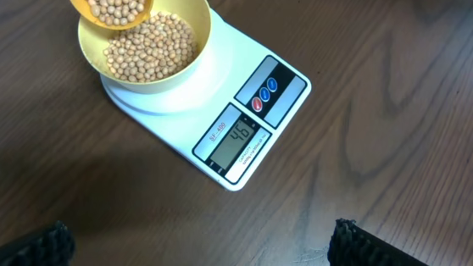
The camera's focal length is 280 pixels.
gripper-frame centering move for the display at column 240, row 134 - Right 1 inch; down 2 inches.
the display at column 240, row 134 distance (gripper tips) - 8 inches.
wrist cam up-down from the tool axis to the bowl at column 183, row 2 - Up 3 inches.
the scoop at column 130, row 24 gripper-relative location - Left 2 inches; up 2 inches; forward 7 inches.
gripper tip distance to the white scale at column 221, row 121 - 8 inches.
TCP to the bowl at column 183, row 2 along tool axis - 9 inches.
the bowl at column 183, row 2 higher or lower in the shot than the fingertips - Higher.
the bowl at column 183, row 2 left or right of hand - Left.
